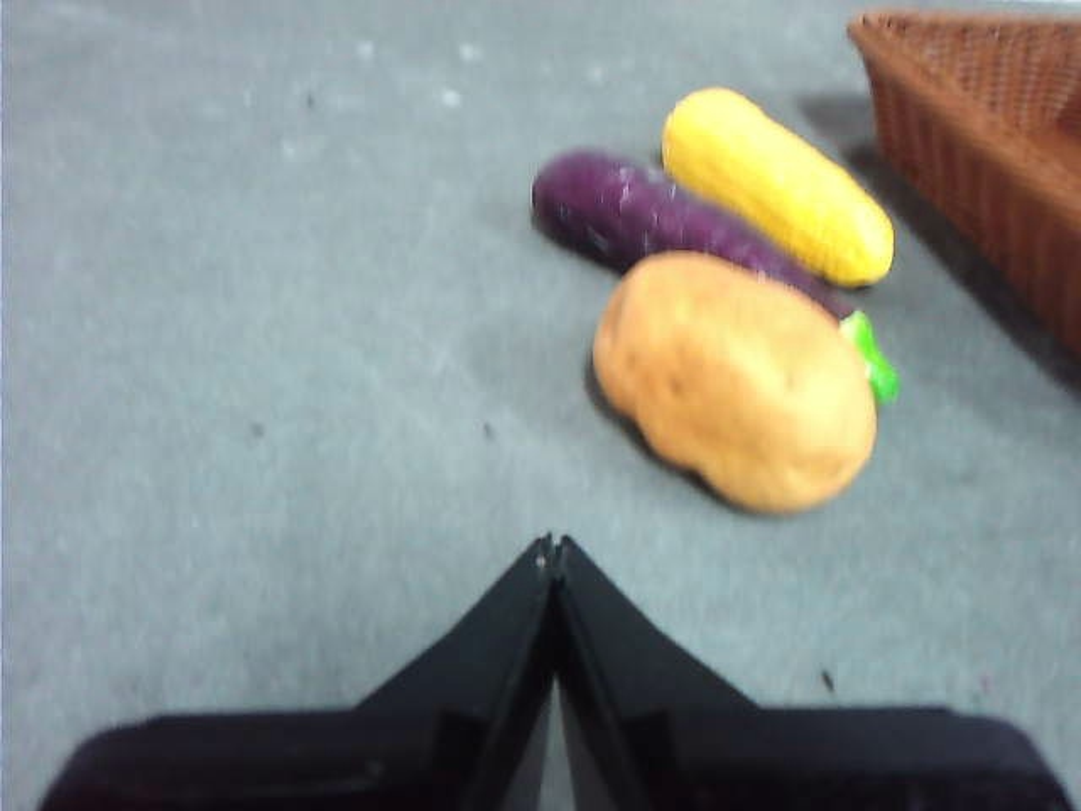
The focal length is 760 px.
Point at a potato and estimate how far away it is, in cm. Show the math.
Location: (737, 382)
Endpoints: (610, 300), (866, 459)
Span in pixels = sqrt((866 - 610)^2 + (459 - 300)^2) = 301 px
Physical span ≈ 9.0 cm
Distance = focal length * physical span / span in pixels = 760 * 9.0 / 301 = 22.7 cm
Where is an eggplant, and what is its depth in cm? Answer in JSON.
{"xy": [649, 217], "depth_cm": 30.1}
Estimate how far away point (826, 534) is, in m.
0.236
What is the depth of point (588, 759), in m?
0.094
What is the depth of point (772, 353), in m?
0.209
